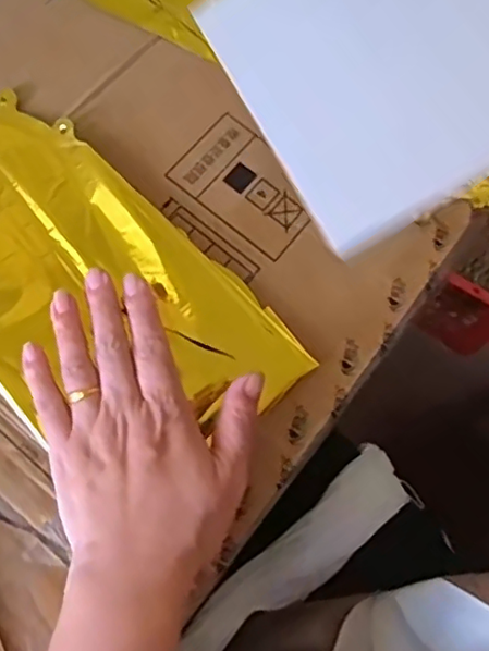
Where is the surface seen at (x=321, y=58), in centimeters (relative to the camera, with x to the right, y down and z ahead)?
(4.8, -16.6, 38.8)

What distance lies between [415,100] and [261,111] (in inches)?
3.66

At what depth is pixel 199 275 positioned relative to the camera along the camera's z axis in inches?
14.68

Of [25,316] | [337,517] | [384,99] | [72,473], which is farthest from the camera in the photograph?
[337,517]

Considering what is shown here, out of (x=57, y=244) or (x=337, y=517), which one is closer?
(x=57, y=244)

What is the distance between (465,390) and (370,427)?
0.20 meters

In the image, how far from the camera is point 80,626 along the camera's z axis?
0.28m

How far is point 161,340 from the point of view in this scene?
338 mm

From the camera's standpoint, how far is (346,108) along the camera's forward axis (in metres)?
0.40

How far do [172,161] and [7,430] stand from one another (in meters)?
0.19

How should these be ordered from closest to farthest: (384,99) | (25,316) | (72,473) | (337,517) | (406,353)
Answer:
(72,473) < (25,316) < (384,99) < (337,517) < (406,353)

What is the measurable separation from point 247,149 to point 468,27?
14.4 centimetres

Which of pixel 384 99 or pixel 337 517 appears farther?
pixel 337 517

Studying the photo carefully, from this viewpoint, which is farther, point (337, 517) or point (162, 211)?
point (337, 517)

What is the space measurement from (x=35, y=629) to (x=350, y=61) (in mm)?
360

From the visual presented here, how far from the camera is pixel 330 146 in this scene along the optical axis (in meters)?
0.41

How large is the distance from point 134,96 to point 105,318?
0.17 metres

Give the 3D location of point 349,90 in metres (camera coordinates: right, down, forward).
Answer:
(0.065, -0.147, 0.394)

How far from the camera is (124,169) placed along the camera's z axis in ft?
1.29

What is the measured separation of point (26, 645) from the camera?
0.32 metres

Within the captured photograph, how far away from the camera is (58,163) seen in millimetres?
380

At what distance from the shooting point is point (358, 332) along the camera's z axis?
0.40m

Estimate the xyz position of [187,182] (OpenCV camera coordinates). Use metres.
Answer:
(-0.037, -0.093, 0.401)
